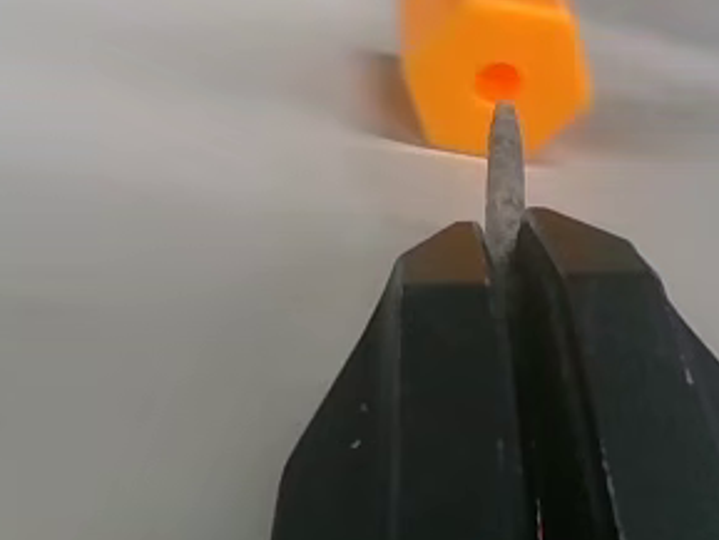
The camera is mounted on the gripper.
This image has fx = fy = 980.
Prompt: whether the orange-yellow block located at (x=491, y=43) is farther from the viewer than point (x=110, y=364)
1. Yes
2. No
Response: 1.

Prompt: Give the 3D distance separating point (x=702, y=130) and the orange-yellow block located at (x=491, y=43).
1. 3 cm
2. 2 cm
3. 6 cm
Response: 3.

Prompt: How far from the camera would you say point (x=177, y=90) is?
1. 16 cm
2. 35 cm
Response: 1.

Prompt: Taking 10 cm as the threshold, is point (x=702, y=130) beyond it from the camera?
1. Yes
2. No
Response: 1.

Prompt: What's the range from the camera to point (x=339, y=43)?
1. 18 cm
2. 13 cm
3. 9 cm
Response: 1.

